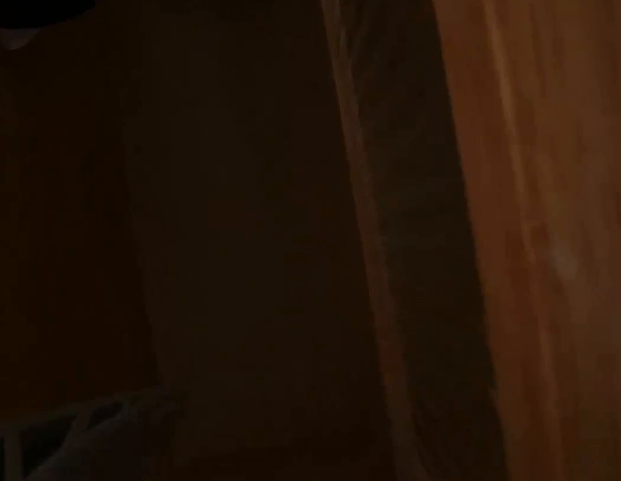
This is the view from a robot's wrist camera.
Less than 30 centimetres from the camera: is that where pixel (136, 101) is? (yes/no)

No

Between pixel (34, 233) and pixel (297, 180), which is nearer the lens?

Pixel (34, 233)

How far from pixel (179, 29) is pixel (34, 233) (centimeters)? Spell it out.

Seventeen centimetres

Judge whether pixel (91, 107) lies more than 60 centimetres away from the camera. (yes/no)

No

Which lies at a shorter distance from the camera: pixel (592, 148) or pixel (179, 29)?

Pixel (592, 148)

